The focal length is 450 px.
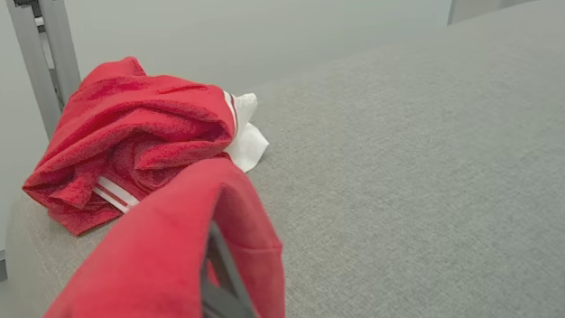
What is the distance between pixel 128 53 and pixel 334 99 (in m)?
0.416

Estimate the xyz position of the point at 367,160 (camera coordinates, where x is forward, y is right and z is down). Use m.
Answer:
(0.392, 0.066, 0.002)

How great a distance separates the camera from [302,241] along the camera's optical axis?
0.302 metres

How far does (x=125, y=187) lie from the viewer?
33.7cm

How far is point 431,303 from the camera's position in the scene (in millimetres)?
259

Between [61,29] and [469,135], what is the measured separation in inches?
22.93

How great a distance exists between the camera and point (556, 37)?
0.673m

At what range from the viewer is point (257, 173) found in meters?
0.381

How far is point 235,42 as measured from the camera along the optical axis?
885 millimetres

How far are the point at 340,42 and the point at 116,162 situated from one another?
2.634ft

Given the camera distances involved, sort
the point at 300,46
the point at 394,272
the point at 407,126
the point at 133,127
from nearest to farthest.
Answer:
1. the point at 394,272
2. the point at 133,127
3. the point at 407,126
4. the point at 300,46

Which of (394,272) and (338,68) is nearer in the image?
(394,272)

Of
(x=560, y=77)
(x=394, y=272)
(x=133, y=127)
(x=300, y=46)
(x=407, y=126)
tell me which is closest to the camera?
(x=394, y=272)

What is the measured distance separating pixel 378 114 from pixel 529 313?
24.6cm

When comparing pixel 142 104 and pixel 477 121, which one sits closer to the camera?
pixel 142 104

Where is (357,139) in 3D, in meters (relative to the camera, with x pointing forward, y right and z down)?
(0.424, 0.063, -0.016)

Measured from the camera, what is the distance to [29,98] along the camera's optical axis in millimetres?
666

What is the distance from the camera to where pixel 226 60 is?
88.7cm

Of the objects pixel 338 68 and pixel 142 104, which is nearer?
pixel 142 104

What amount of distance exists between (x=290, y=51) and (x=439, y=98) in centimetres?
52.4

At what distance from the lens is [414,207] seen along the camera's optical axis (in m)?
0.332

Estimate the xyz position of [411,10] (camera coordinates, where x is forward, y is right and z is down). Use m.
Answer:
(1.155, 0.277, -0.330)

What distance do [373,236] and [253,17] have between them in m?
0.674
